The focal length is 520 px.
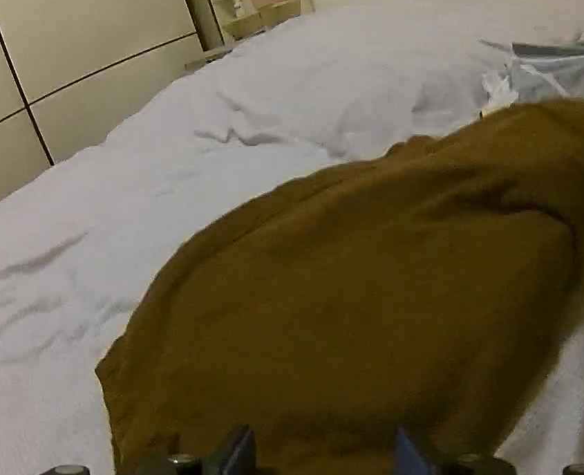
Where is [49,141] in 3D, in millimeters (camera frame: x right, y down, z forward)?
(-1284, -546, 2486)

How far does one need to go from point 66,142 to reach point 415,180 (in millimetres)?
2704

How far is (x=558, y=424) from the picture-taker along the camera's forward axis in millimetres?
152

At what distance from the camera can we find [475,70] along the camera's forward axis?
57.5cm

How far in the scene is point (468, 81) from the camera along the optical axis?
56.6 cm

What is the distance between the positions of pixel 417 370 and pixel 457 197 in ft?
0.265

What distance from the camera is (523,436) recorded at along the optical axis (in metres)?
0.151

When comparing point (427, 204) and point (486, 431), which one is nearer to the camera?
point (486, 431)

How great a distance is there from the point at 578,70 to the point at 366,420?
469 mm

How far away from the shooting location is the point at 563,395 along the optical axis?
0.523ft

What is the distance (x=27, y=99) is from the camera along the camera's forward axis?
7.779 ft

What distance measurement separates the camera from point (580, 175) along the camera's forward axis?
7.74 inches

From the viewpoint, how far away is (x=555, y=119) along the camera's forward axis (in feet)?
0.752

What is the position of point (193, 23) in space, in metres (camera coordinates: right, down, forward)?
(-0.617, -1.333, 2.952)

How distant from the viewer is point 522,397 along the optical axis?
0.161 m

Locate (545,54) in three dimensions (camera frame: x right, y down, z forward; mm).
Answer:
(289, -228, 527)

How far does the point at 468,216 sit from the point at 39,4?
2833 millimetres

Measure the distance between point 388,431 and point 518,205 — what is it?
109mm

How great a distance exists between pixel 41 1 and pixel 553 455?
2.928 meters
